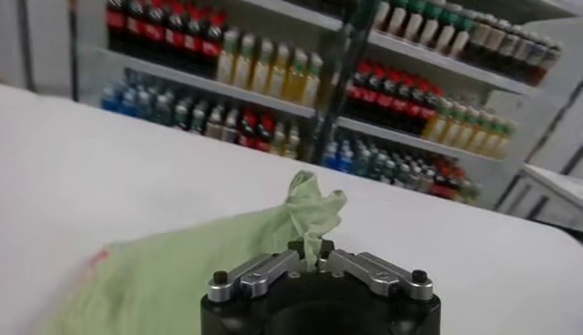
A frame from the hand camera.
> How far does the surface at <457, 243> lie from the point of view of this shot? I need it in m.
I'd say 0.552 meters.
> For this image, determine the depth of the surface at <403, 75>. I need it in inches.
Close to 54.2 inches.
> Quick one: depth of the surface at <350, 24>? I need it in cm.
110.1 centimeters or so.
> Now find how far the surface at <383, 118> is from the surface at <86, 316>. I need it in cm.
The distance is about 131.1 centimeters.
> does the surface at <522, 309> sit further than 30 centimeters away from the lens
Yes.
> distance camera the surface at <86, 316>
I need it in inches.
I'd estimate 9.8 inches.
